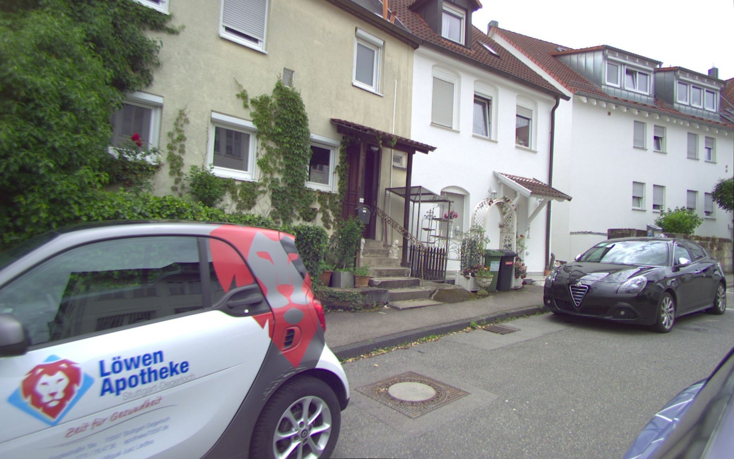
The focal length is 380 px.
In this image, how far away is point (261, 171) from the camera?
7.24m

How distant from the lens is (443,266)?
10159 millimetres

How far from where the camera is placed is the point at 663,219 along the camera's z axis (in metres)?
15.4

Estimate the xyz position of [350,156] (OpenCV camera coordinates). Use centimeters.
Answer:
(-26, -154, 887)

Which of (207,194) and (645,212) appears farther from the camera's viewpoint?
(645,212)

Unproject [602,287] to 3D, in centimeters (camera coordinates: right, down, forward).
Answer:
(367, 92, 580)

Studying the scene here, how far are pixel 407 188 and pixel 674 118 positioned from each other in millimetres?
17367

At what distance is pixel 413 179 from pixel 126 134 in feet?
20.9

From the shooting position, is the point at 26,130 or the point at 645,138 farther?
the point at 645,138

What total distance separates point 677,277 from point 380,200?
18.5 feet

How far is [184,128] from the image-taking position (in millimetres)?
6394

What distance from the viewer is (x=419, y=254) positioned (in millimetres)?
9437

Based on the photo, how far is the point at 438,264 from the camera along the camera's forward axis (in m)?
9.02

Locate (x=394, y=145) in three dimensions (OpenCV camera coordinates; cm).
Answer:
(68, -161, 797)

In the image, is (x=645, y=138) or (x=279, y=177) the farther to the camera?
(x=645, y=138)

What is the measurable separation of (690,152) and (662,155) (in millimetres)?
1807

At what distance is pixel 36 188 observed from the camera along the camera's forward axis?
400 cm

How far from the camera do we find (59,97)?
4045 mm

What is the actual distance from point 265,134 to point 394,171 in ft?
11.0

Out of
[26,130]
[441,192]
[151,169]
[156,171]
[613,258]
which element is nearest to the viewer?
[26,130]

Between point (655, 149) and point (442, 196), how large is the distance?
14.9 meters

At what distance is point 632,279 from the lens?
18.6ft

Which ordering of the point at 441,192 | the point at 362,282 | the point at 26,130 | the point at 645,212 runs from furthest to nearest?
the point at 645,212 > the point at 441,192 > the point at 362,282 > the point at 26,130
